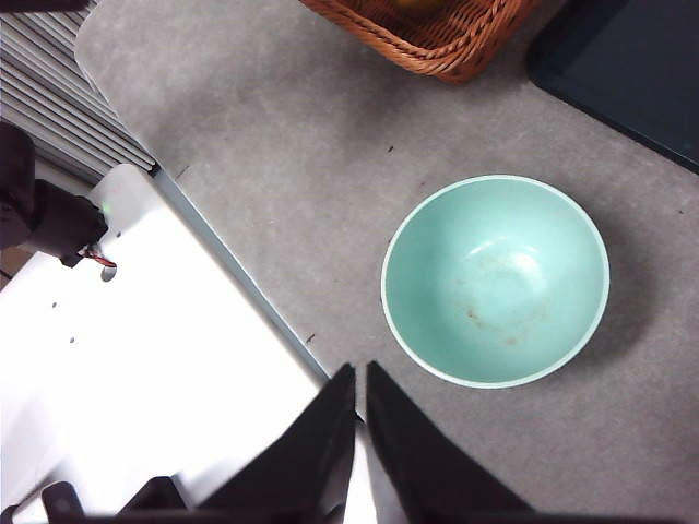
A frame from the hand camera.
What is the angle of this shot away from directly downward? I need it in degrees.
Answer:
approx. 30°
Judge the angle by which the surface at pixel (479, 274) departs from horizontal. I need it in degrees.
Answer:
approx. 8°
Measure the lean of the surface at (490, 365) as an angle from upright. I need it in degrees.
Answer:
approx. 34°
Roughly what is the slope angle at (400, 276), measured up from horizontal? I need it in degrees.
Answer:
approx. 67°
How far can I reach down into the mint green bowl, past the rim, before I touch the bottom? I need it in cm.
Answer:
approx. 4.8 cm
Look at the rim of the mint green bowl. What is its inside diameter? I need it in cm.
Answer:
approx. 11.6 cm
